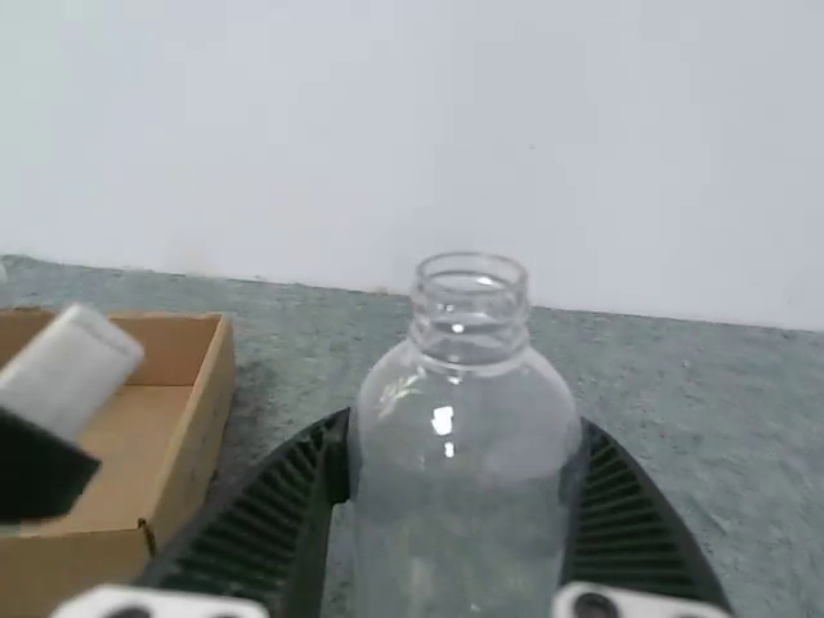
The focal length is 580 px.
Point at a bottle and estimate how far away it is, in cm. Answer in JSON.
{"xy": [468, 462], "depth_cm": 10.4}
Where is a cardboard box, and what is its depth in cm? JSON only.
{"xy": [156, 437], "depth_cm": 31.8}
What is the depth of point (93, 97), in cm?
42.3
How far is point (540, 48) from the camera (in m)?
0.386
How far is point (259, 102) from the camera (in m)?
0.419
